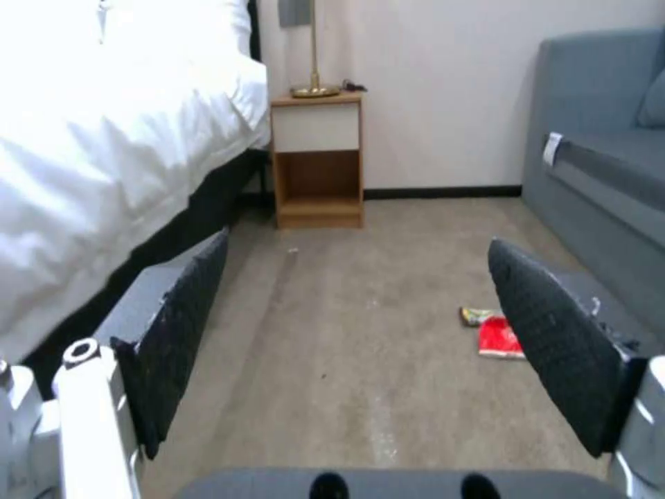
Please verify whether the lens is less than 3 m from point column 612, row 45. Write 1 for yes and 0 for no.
1
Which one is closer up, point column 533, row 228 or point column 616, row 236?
Point column 616, row 236
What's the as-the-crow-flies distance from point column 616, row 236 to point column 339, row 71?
1.25 m
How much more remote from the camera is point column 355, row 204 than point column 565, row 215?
0.30 m
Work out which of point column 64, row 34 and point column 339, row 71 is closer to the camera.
Point column 64, row 34
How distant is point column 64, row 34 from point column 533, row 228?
2.04 m
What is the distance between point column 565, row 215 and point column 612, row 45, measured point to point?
0.61 m
